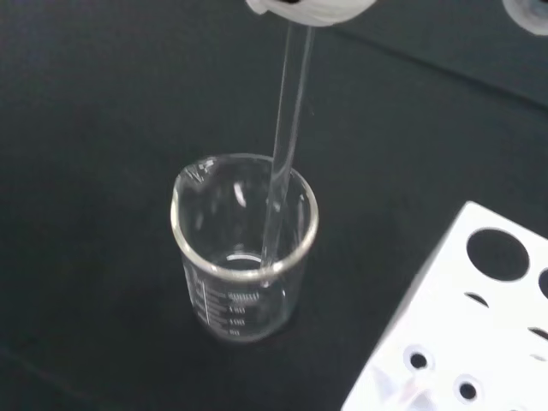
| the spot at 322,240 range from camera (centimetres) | 34.6 |
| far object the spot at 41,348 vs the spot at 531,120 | spot at 531,120 |
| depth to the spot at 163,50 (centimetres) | 43.7 |
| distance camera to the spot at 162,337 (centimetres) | 30.3 |
